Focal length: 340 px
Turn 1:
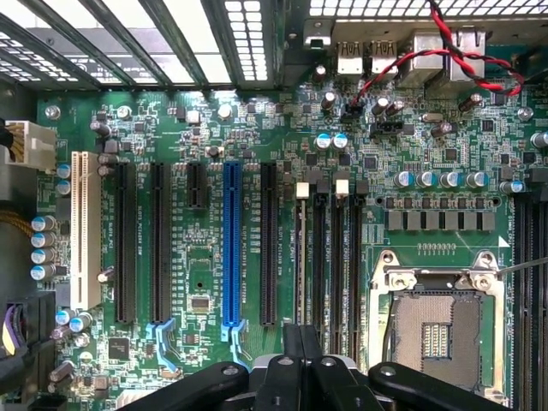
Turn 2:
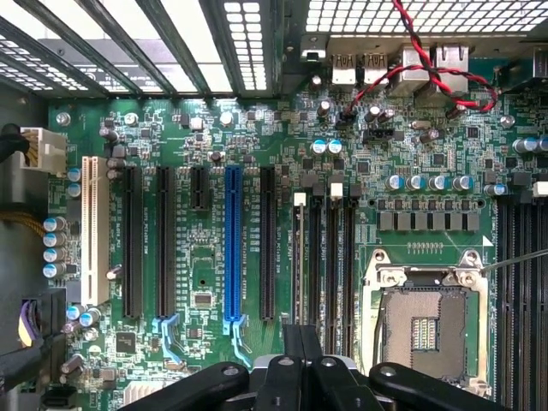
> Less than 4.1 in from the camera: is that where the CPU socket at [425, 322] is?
Nope.
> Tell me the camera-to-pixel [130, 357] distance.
8.1 in.
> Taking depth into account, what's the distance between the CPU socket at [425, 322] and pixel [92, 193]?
8.4 in.
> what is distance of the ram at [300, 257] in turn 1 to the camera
7.5 in.
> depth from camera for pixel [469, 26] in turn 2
6.3 in.
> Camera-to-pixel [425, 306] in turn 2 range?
8.0 in.
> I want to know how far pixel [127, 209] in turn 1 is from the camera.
7.5 in.
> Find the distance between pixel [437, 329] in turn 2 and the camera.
8.0 in.
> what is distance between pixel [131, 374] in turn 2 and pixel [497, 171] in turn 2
10.1 in.
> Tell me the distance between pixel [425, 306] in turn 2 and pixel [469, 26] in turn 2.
6.0 in.
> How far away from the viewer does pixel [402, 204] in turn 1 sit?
7.5 in.
